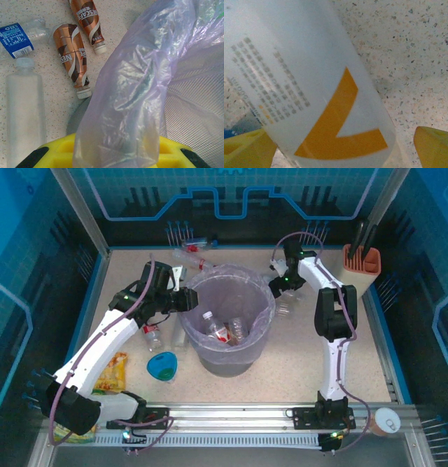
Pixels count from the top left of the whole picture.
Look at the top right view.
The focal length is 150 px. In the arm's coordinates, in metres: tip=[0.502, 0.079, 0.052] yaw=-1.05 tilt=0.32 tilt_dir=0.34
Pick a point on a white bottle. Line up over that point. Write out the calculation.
White bottle: pixel (309, 82)
Where the gripper would land: (345, 134)
Offset right in the image ≈ -0.016 m
Offset up in the image ≈ 0.038 m
Image right, in the arm's axes = (cos(yaw), sin(yaw)) = (cos(-1.05), sin(-1.05)) = (0.498, -0.867)
Image up, in the arm's axes = (-sin(yaw), cos(yaw)) = (0.867, 0.498)
Move = offset right * image right + offset up * image up = -0.016 * (0.498, -0.867) + 0.038 * (0.867, 0.498) = (0.025, 0.033) m
New position = tip + move = (0.502, 0.079) + (0.025, 0.033) = (0.527, 0.112) m
Length of the move = sqrt(0.025^2 + 0.033^2) = 0.041 m
Lined up before the move (within 0.02 m)? 0.041 >= 0.02, so no
